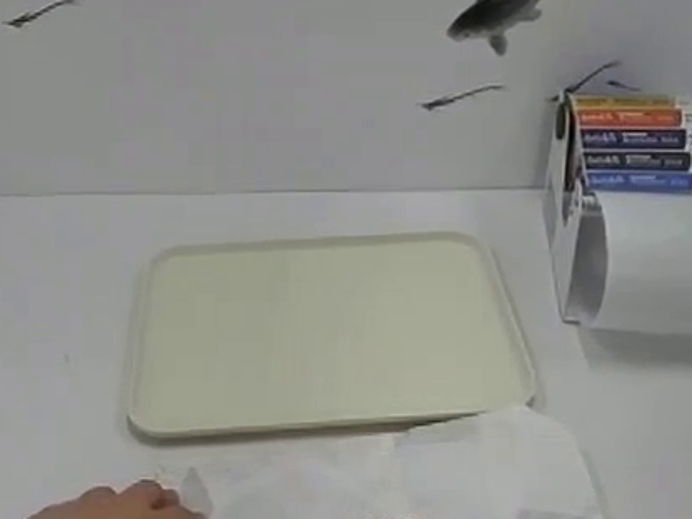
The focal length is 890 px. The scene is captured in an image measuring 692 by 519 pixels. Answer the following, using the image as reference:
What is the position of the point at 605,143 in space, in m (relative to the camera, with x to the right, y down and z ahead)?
(0.215, -0.096, 0.738)

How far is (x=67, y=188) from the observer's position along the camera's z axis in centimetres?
87.1

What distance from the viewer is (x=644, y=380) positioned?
69.1cm

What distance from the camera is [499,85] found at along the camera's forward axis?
836 mm

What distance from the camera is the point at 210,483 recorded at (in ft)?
1.990

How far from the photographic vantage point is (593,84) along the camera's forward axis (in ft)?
2.736

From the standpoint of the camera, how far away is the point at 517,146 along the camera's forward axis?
34.15 inches

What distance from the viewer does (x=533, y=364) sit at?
0.693 metres

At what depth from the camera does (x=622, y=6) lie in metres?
0.794

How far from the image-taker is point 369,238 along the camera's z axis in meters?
0.827

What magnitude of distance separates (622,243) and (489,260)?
155 millimetres

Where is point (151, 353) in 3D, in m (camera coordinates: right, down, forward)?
(-0.153, 0.074, 0.695)

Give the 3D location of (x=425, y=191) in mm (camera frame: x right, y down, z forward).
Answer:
(79, -69, 886)
